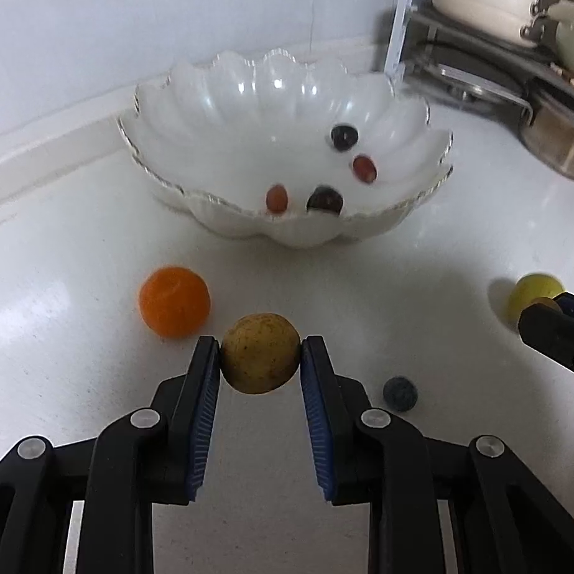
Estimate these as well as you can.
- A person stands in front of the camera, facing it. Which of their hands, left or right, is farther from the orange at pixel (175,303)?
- Left
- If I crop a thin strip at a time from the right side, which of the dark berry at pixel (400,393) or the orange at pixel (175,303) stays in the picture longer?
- The orange
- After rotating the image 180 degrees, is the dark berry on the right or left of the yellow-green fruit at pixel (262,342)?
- Left
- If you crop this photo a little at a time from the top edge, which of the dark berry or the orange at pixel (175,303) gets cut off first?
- The orange
